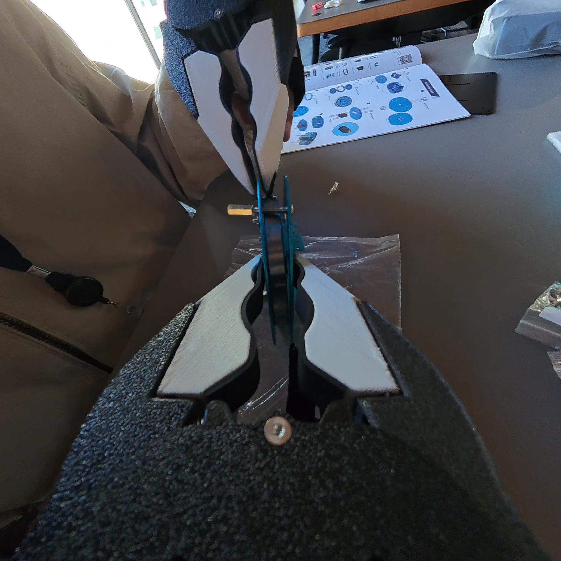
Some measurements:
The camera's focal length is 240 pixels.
### Length of the straight line joining the point at (115, 258) and the point at (5, 73)?
1: 39 cm 2: 26 cm 3: 12 cm 4: 18 cm
4

### Length of the straight line joining the point at (451, 262) and the point at (351, 267)?
1: 3 cm 2: 5 cm 3: 16 cm 4: 9 cm
4

### Length of the straight line joining the point at (49, 406) and the point at (556, 35)?
1: 79 cm 2: 52 cm 3: 33 cm
1

### Less than 60 cm between the lens and the point at (351, 267)?
1: Yes 2: No
1

